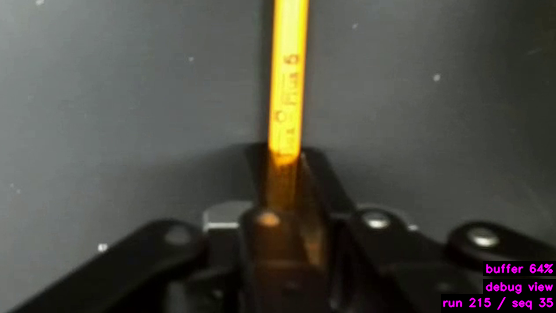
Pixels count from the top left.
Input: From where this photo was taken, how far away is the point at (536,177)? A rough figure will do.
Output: 7 in
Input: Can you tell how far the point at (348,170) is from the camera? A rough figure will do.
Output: 7 in
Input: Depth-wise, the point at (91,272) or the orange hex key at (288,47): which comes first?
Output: The point at (91,272)
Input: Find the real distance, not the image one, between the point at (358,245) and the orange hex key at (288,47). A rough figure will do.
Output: 2 in
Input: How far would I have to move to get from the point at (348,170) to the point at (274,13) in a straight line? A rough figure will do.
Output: 2 in
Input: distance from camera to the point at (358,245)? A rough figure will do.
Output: 5 in
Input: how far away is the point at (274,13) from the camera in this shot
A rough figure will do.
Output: 6 in
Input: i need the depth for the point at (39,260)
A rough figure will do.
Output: 7 in
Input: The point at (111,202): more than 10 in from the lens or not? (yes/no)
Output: No
